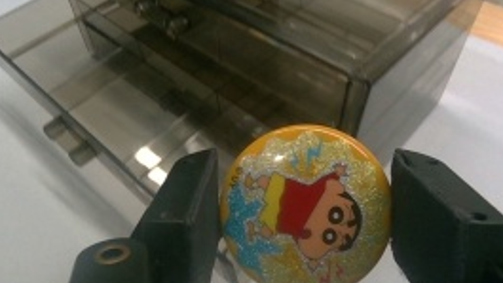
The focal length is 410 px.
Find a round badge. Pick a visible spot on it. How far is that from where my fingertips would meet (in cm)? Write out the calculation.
Where the fingertips would meet: at (301, 183), depth ≈ 11.2 cm
Round badge: at (304, 206), depth ≈ 8.8 cm
Ahead = object depth - fingertip depth = 8.8 - 11.2 = -2.4 cm
Right of the fingertips ≈ -0.1 cm
Down from the fingertips ≈ 0.3 cm
Straight-line distance = √(ahead² + right² + down²) = √((-2.4)² + (-0.1)² + 0.3²) = 2.4 cm
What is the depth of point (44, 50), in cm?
29.4
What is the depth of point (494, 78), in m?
0.306
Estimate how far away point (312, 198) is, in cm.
8.8
